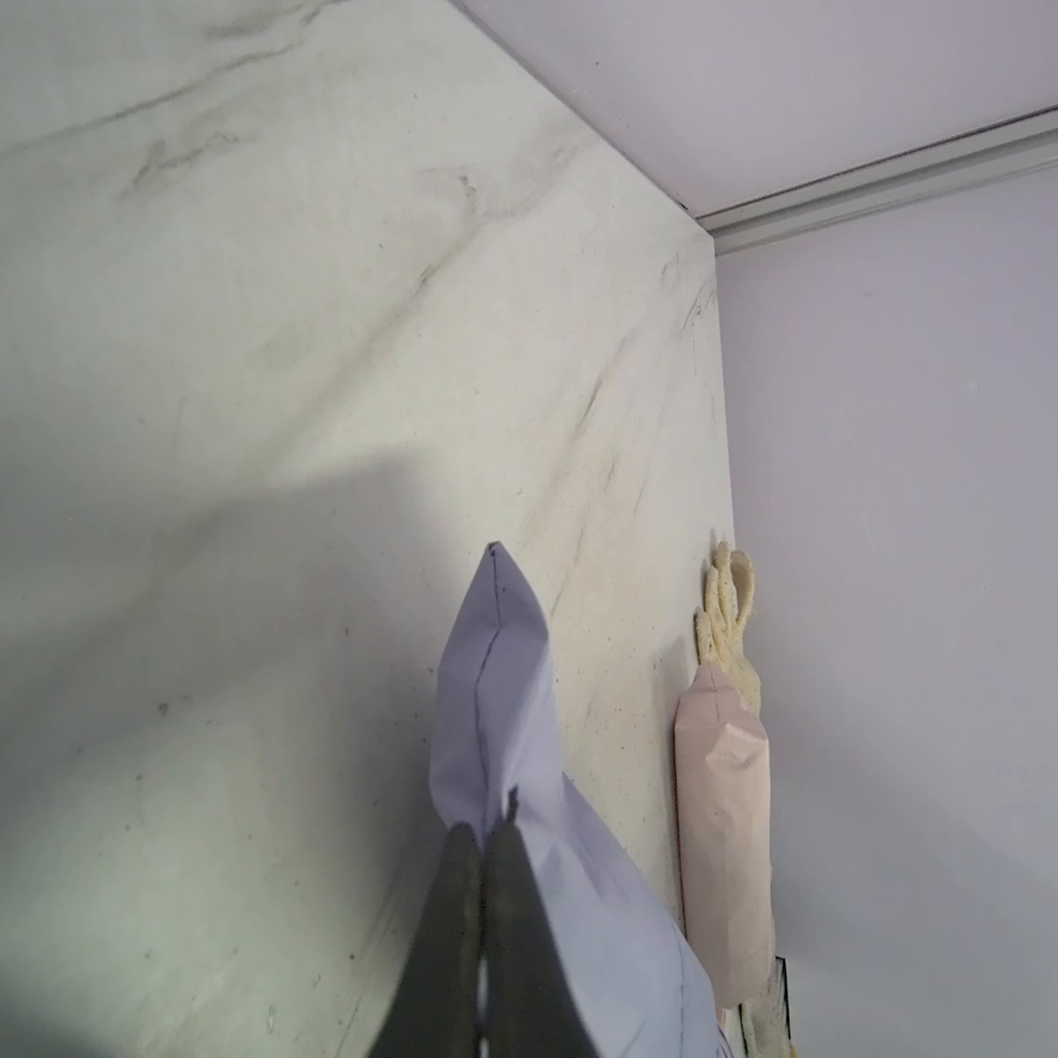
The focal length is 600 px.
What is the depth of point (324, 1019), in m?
0.126
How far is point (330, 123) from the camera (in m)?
0.137
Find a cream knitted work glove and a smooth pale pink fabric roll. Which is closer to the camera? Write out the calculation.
Cream knitted work glove: pixel (730, 582), depth ~ 46.8 cm
Smooth pale pink fabric roll: pixel (718, 729), depth ~ 31.3 cm
Depths: 31.3 < 46.8
Answer: smooth pale pink fabric roll
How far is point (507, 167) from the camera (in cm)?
20.8
